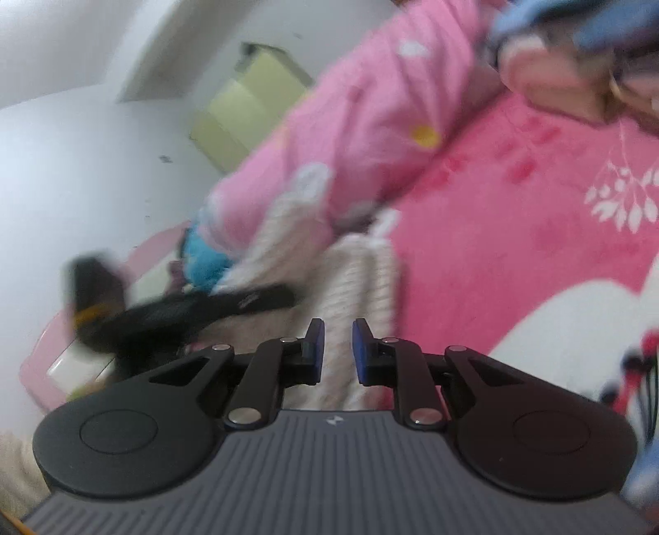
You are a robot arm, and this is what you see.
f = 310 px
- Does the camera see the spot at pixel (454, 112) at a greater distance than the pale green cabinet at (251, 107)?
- no
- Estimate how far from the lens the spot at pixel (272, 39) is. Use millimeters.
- 2288 millimeters
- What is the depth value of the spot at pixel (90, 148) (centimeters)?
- 157.5 centimeters
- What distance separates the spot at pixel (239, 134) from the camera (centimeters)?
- 233.2 centimeters
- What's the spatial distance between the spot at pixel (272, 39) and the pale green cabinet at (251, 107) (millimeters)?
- 805 millimeters
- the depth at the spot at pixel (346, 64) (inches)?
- 27.2 inches
